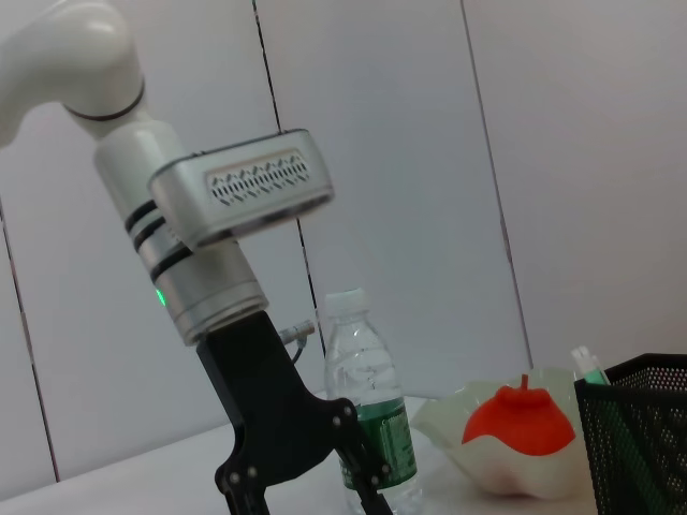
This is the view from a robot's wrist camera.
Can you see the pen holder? yes
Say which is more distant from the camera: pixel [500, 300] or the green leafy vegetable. no green leafy vegetable in view
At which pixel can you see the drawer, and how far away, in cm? no drawer in view
